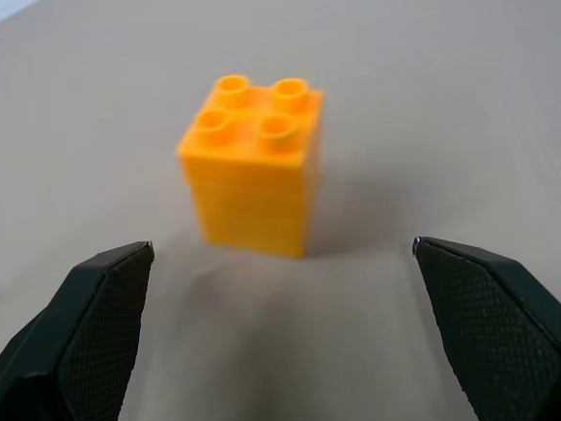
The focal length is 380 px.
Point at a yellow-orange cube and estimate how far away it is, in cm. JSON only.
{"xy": [252, 164], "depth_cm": 8.7}
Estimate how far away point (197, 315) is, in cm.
10.0
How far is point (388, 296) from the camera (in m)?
0.102
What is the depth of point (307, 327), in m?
0.098
